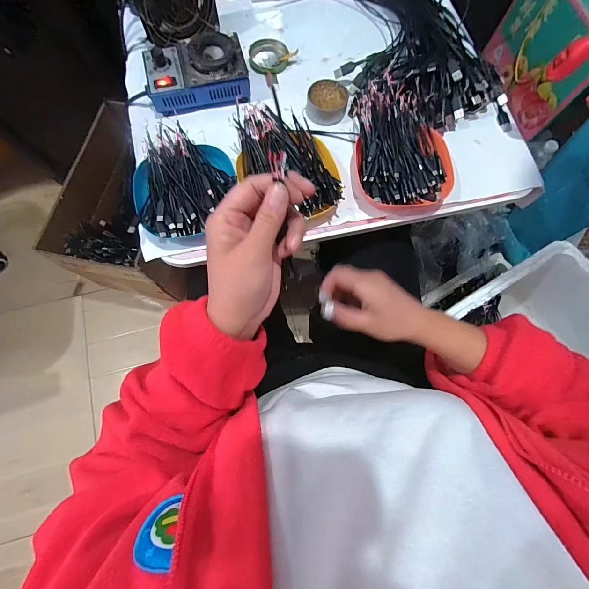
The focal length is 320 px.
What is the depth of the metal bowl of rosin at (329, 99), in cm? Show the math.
Edges: (327, 79), (327, 125)
Real size ≈ 7.3 cm
Apparent size = 125 - 79 = 46 px
Depth = focal length · real size / apparent size = 320 · 7.3 / 46 = 50.8 cm
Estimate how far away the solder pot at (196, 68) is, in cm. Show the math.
Edges: (145, 87), (247, 68)
Real size ≈ 15.8 cm
Apparent size = √((247 - 145)² + (87 - 68)²) = 104 px
Depth = focal length · real size / apparent size = 320 · 15.8 / 104 = 48.6 cm
